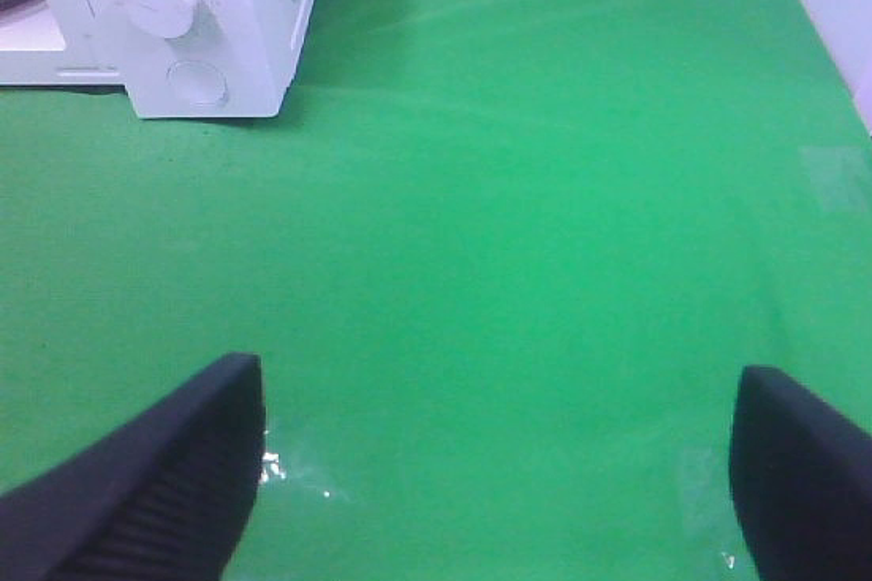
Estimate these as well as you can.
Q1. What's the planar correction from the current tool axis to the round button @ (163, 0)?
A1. left by 18.0 centimeters, up by 2.3 centimeters

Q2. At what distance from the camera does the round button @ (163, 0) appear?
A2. 43.6 centimeters

